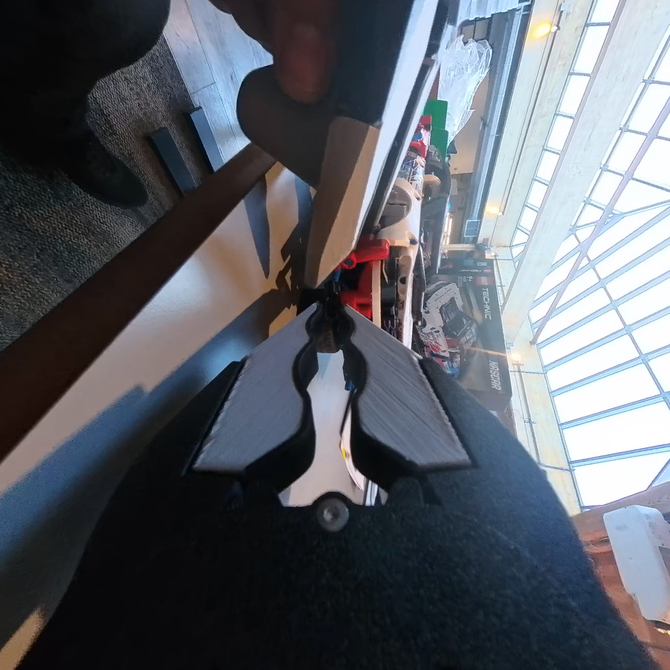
lens-to-surface at x=45, y=347 distance: 6.9 cm
the surface at x=421, y=163 farther than the red block at x=362, y=293 by: 9.4 cm
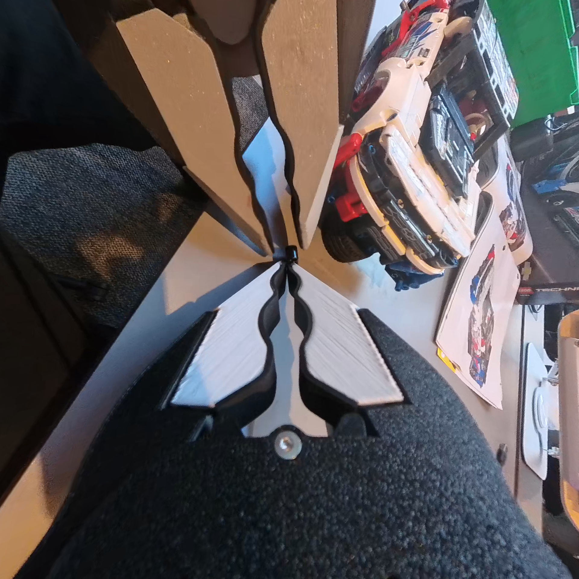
lens-to-printed instruction sheet at x=479, y=313 distance: 34.2 cm
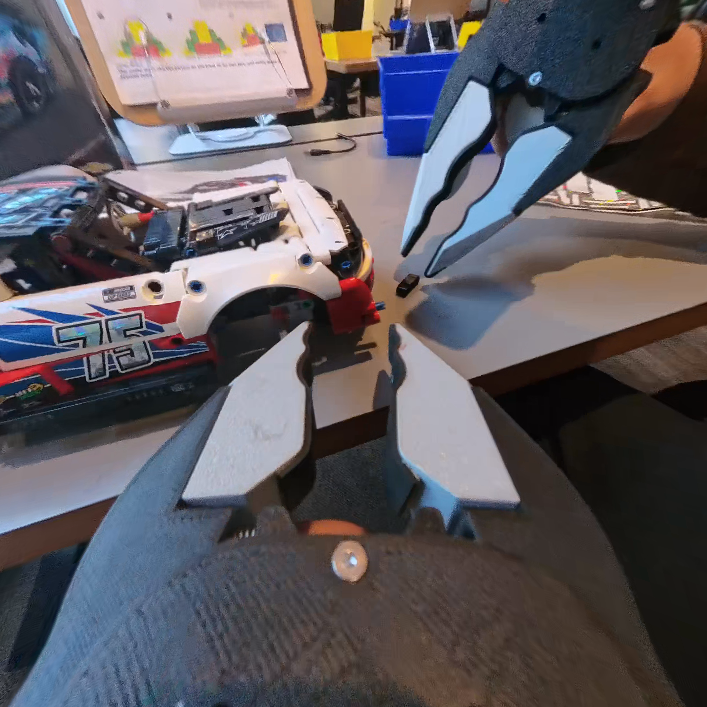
lens-to-surface at x=475, y=472 distance: 6.8 cm
